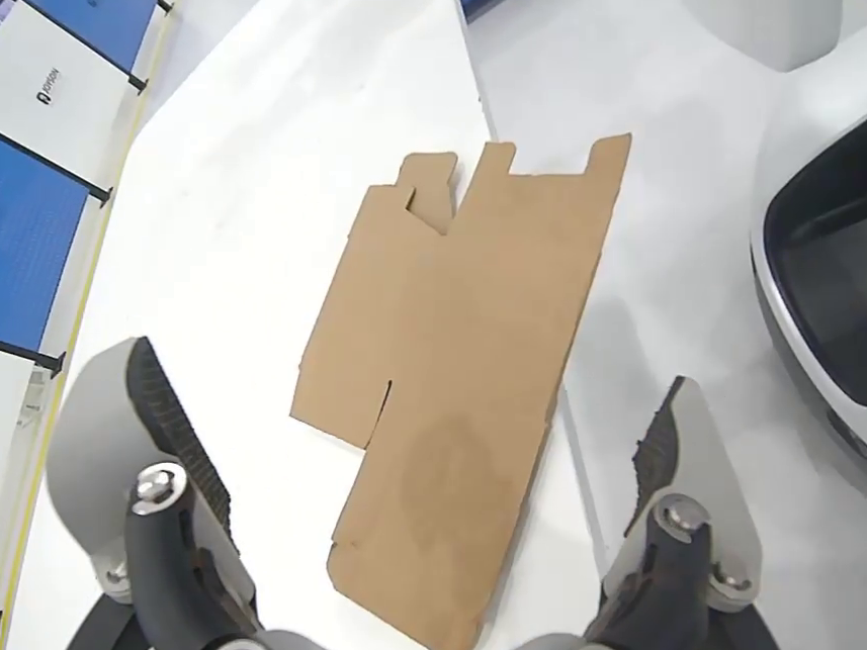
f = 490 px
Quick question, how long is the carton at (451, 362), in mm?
~239 millimetres

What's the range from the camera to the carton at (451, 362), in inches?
~9.0 inches

